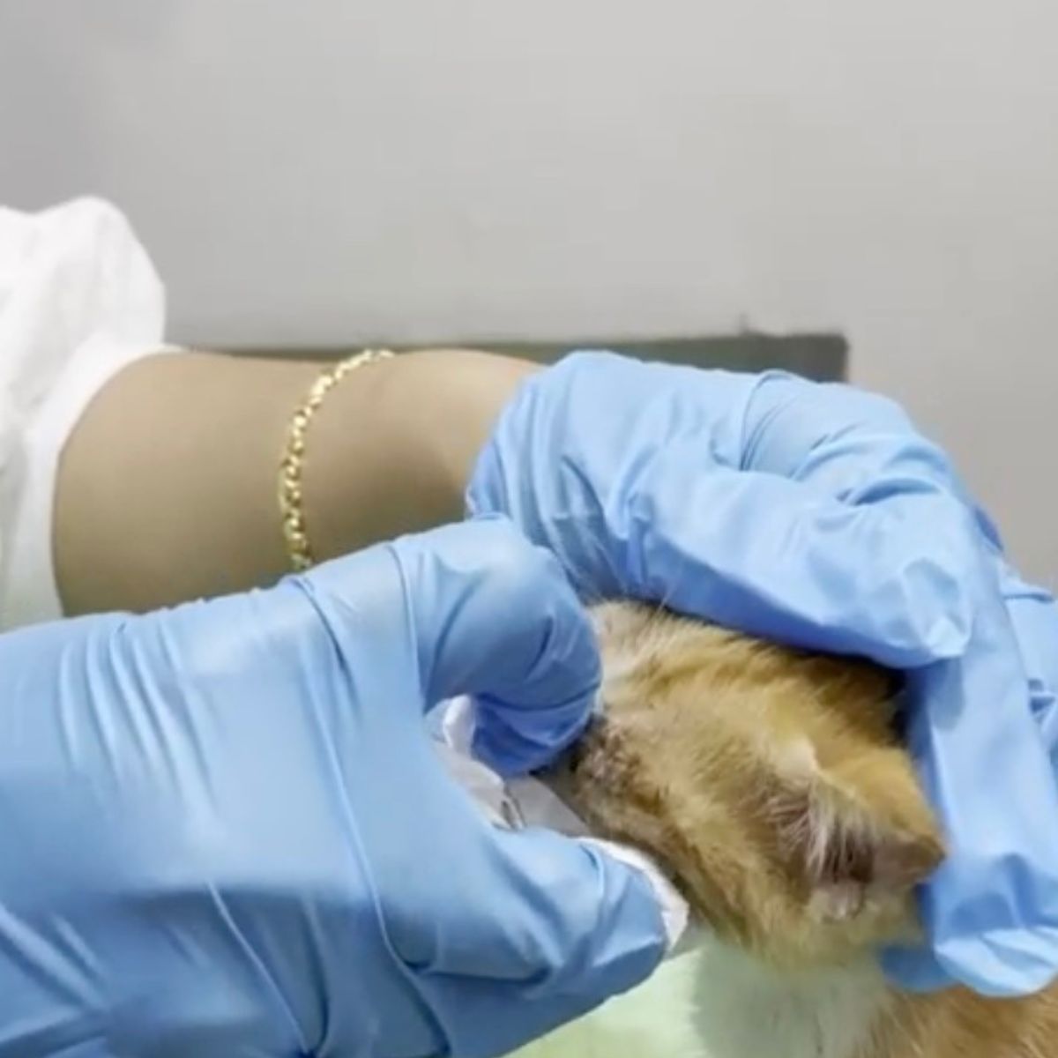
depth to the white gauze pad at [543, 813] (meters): 0.70
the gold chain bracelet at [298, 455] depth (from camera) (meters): 0.83
